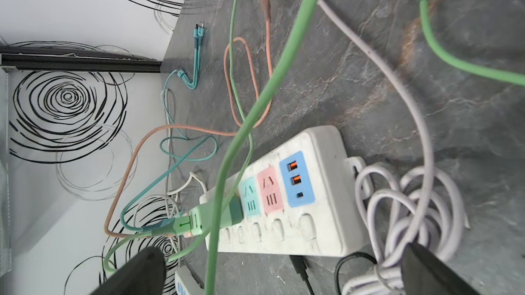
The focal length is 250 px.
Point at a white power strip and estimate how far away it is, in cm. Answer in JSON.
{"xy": [301, 217], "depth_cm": 18.3}
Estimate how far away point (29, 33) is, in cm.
63.8
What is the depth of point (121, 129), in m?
0.770
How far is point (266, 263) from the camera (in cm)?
29.3
